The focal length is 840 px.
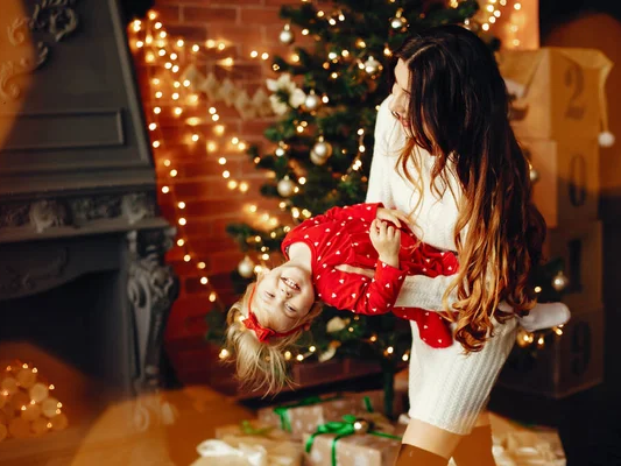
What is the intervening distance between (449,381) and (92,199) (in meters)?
1.53

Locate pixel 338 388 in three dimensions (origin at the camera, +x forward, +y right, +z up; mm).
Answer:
(3926, 131, -729)

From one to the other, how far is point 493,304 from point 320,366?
2292 millimetres

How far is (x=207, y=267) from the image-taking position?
365 cm

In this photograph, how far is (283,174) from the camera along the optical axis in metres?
3.06

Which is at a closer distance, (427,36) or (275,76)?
(427,36)

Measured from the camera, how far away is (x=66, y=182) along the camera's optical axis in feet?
9.27

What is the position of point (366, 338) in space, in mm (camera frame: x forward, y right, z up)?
(2990, 200, -377)

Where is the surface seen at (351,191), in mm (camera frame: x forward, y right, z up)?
(2799, 136, 138)

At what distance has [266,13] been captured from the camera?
3636mm

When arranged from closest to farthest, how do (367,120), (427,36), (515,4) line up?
(427,36), (367,120), (515,4)

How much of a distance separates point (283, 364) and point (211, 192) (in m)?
1.75

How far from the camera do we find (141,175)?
115 inches

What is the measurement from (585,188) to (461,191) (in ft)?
7.26

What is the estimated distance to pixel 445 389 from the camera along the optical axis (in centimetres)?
189

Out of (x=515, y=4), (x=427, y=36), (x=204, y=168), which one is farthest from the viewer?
(x=515, y=4)

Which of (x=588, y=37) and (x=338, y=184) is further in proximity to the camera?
(x=588, y=37)

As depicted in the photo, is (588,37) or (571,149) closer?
(571,149)

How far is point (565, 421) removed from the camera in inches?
135

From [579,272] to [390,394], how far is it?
123 cm

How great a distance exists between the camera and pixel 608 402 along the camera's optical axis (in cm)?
361

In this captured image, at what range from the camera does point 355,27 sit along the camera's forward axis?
290 cm

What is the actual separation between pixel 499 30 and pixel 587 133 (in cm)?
79
